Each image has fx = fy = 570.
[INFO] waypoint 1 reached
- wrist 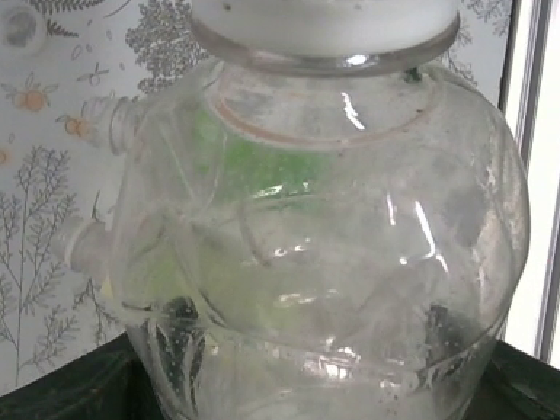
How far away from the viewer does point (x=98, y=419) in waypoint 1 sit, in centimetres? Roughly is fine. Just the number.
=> 8
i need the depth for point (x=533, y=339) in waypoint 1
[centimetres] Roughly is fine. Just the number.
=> 34
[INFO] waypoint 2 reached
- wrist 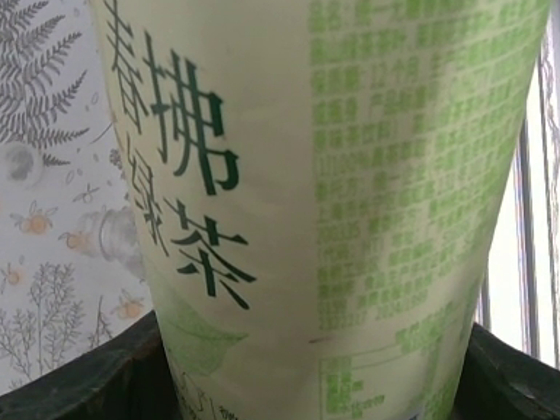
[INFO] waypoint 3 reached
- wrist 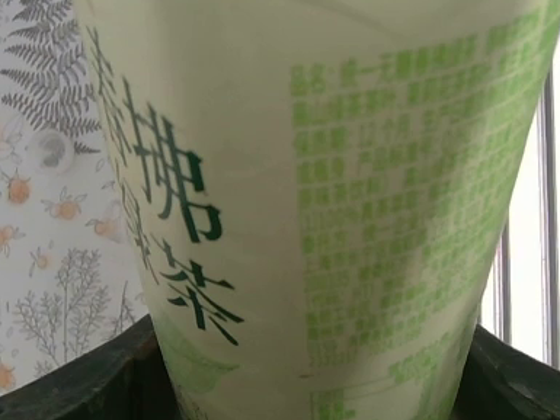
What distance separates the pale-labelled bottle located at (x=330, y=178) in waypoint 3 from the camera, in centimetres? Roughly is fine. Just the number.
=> 5
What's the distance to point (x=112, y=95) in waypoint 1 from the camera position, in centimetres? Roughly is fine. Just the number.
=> 37
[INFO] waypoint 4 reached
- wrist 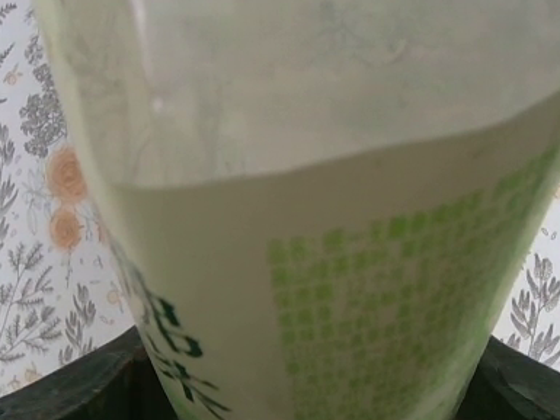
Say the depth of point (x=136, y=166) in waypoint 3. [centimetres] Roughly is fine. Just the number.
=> 6
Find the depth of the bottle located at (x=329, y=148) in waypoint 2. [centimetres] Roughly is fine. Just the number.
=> 6
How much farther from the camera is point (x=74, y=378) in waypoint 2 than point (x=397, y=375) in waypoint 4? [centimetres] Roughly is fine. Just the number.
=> 2
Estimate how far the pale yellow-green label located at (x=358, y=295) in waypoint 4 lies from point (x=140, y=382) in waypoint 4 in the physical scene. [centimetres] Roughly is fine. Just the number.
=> 5
